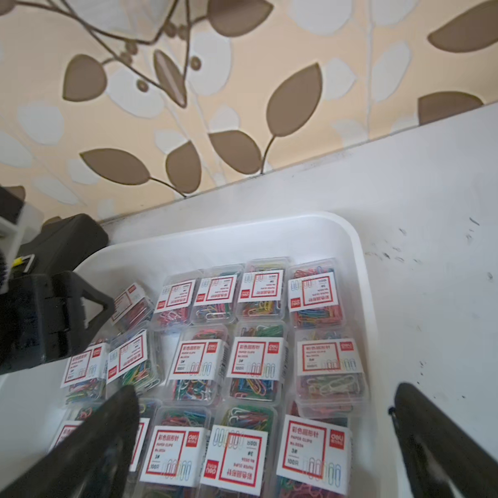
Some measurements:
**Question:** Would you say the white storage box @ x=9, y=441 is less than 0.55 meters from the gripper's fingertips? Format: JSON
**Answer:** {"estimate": true}

